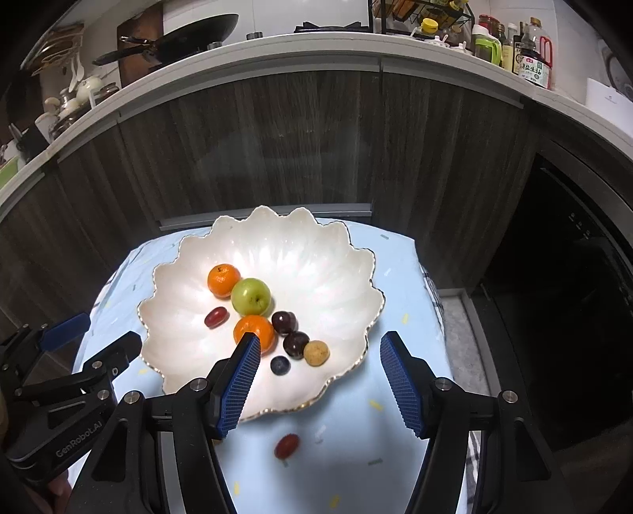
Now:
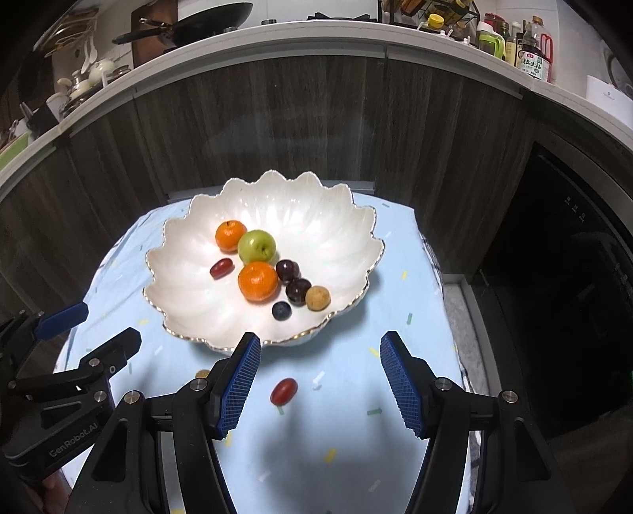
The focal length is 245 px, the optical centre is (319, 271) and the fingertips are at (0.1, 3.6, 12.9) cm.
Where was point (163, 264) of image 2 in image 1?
[155, 318]
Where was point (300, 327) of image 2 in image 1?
[300, 386]
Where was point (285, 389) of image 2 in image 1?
[288, 444]
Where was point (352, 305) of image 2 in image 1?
[352, 370]
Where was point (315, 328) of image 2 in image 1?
[315, 399]
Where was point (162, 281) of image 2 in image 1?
[156, 335]
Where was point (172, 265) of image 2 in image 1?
[165, 316]
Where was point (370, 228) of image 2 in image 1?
[369, 275]
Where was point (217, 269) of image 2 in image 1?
[211, 319]
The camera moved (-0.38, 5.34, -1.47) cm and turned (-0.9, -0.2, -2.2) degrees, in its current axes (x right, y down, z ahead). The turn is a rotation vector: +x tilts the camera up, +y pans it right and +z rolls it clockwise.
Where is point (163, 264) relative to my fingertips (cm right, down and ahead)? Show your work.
Match in image 1: (155, 318)
Lens distortion: too large to triangulate
Estimated depth ≈ 26.5 cm
Right of the camera ≈ -20.0 cm
Down from the camera ≈ -0.9 cm
Offset = (right, down, depth) - fingertips = (-20.0, -0.9, 26.5) - (0.1, 3.6, 12.9) = (-20.1, -4.5, 13.6) cm
Would closing now pinch that exact spot? no
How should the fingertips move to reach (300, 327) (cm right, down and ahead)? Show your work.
Match in image 1: (300, 386)
Lens distortion: too large to triangulate
Estimated depth ≈ 24.4 cm
Right of the camera = (x - centre x) × depth / focal length = (300 - 319) × 24.4 / 245 = -1.9 cm
Down from the camera = (y - centre y) × depth / focal length = (327 - 271) × 24.4 / 245 = 5.6 cm
Offset = (right, down, depth) - fingertips = (-1.9, 5.6, 24.4) - (0.1, 3.6, 12.9) = (-2.0, 2.0, 11.5) cm
Would closing now pinch that exact spot? no
